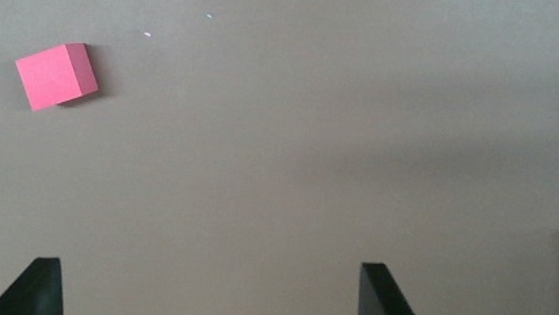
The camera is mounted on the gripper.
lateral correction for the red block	Left
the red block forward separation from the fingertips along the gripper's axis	39.9 cm
